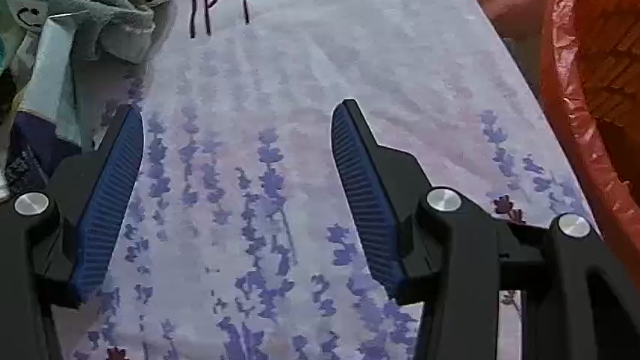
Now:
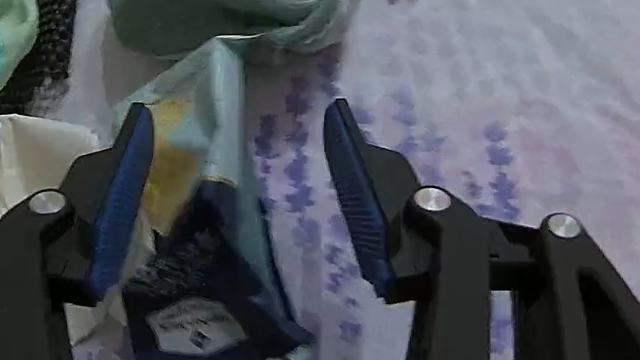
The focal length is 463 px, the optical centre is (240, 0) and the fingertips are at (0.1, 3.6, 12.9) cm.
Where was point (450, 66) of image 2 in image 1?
[234, 85]
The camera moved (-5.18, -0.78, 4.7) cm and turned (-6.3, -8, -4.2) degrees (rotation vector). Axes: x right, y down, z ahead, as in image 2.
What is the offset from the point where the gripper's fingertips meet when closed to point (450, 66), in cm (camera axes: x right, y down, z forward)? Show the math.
Match in image 1: (234, 85)
Lens distortion: too large to triangulate
Depth: about 15.1 cm
Right of the camera: about 7.4 cm
Down from the camera: about 2.3 cm
From the fingertips = (right, down, depth) - fingertips = (7.4, 2.3, 15.1) - (0.1, 3.6, 12.9) = (7.3, -1.3, 2.2) cm
Would the fingertips close on that exact spot? no
